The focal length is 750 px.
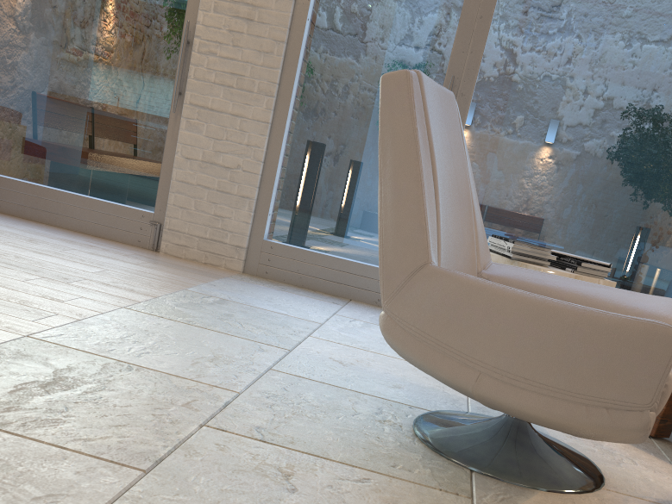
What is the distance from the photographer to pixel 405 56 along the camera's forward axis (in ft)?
14.8

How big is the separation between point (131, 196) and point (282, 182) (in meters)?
0.97

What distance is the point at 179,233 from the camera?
4.68m

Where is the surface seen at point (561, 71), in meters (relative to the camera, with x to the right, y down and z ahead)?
(1.23, -0.97, 4.38)

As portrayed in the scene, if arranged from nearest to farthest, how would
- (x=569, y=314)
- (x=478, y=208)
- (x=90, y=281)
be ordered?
(x=569, y=314) < (x=478, y=208) < (x=90, y=281)

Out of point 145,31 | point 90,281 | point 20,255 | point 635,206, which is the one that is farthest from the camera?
point 145,31

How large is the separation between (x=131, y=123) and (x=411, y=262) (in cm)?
324

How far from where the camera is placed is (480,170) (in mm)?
4476

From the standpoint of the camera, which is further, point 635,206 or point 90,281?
point 635,206

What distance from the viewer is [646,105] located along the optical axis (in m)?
4.32

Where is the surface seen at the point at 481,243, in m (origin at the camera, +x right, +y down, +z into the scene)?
(0.48, -0.02, 2.52)

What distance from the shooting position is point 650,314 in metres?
2.37

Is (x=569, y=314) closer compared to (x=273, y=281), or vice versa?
(x=569, y=314)

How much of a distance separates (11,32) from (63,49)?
1.15 ft

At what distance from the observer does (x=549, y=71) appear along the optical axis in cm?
439

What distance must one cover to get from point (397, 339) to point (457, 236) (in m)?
0.50

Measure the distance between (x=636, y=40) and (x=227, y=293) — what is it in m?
2.57

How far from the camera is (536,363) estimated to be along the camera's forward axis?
1.70m

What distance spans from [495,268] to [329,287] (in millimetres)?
2140

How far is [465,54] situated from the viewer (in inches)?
173

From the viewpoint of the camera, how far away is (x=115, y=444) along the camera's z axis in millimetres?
1618

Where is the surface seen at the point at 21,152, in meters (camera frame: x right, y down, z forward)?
(-2.00, -0.62, 4.92)

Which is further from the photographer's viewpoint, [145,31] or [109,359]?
[145,31]
